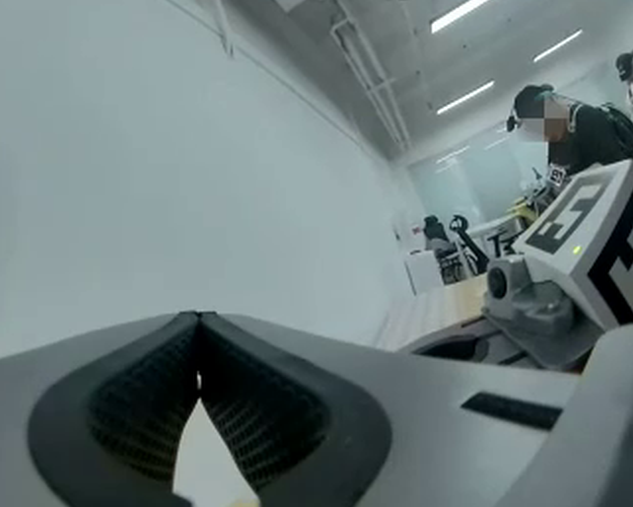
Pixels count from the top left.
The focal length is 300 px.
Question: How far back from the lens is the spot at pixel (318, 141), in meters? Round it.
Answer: about 1.76 m

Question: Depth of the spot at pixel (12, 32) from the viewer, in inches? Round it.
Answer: about 9 in

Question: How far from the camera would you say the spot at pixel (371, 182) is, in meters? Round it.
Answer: about 3.01 m

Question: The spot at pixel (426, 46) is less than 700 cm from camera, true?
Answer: yes

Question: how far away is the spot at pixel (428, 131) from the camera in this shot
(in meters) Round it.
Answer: about 6.88 m

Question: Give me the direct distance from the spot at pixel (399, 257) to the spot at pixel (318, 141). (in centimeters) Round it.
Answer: about 163 cm

